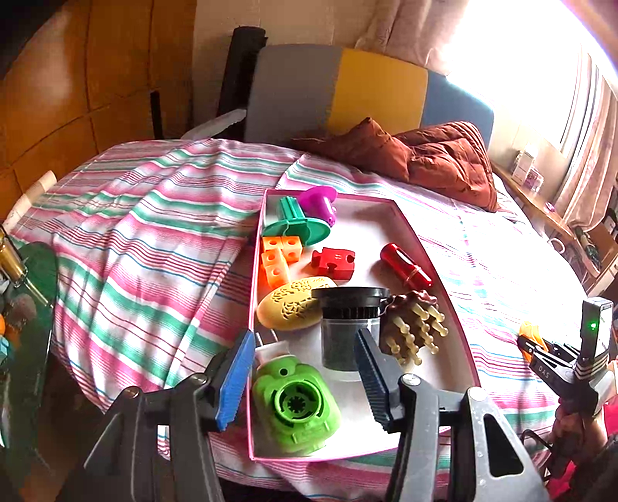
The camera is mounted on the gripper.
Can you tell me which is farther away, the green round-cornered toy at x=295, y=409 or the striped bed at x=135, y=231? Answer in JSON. {"answer": "striped bed"}
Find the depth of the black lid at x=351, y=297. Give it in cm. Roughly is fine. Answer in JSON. {"answer_cm": 15}
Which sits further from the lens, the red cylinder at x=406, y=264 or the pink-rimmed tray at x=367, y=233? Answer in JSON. {"answer": "pink-rimmed tray"}
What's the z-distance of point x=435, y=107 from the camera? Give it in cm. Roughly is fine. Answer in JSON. {"answer_cm": 71}
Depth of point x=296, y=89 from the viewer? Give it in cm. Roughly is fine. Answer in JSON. {"answer_cm": 79}
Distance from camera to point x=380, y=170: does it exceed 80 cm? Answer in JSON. {"answer": false}
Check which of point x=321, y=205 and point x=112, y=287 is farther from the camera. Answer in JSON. {"answer": "point x=321, y=205"}
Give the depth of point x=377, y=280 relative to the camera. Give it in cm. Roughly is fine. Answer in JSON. {"answer_cm": 25}
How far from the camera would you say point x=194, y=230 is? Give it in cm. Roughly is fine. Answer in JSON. {"answer_cm": 28}
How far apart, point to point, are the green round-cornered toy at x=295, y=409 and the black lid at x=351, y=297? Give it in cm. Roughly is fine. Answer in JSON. {"answer_cm": 8}
